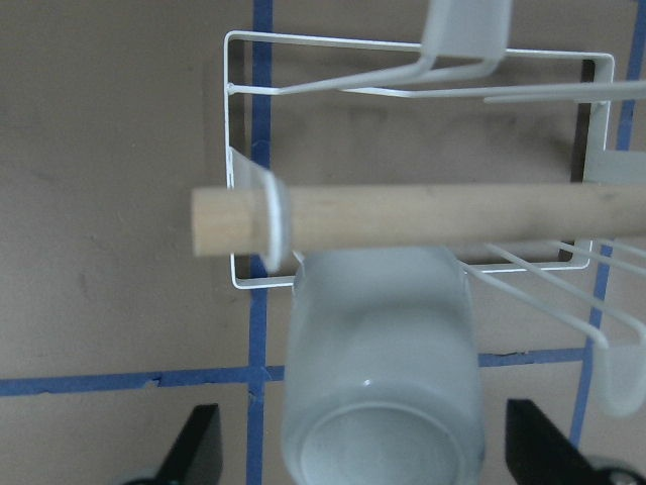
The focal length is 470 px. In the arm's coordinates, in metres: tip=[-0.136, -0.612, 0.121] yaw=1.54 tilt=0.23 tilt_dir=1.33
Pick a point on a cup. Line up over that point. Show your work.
Cup: at (379, 344)
Going straight down, the gripper lands at: (359, 411)
Offset right in the picture ~ -0.002 m
Offset up in the picture ~ 0.034 m
Picture right, in the arm's axes = (cos(yaw), sin(yaw)) = (cos(1.54), sin(1.54)) = (0.031, 1.000)
Picture up, in the arm's axes = (-sin(yaw), cos(yaw)) = (-1.000, 0.031)
Move = offset right * picture right + offset up * picture up = -0.002 * (0.031, 1.000) + 0.034 * (-1.000, 0.031) = (-0.034, -0.001) m
Goal = tip + move = (-0.136, -0.612) + (-0.034, -0.001) = (-0.170, -0.613) m
Distance to move = sqrt((-0.034)**2 + (-0.001)**2) = 0.034 m
Lined up already (within 0.02 m)? 0.034 >= 0.02, so no
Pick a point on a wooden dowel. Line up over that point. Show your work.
Wooden dowel: at (423, 215)
Going straight down, the gripper lands at: (359, 411)
Offset right in the picture ~ -0.002 m
Offset up in the picture ~ 0.073 m
Picture right, in the arm's axes = (cos(yaw), sin(yaw)) = (cos(1.54), sin(1.54)) = (0.031, 1.000)
Picture up, in the arm's axes = (-sin(yaw), cos(yaw)) = (-1.000, 0.031)
Move = offset right * picture right + offset up * picture up = -0.002 * (0.031, 1.000) + 0.073 * (-1.000, 0.031) = (-0.073, 0.000) m
Goal = tip + move = (-0.136, -0.612) + (-0.073, 0.000) = (-0.209, -0.612) m
Distance to move = sqrt((-0.073)**2 + 0.000**2) = 0.073 m
Lined up already (within 0.02 m)? 0.073 >= 0.02, so no
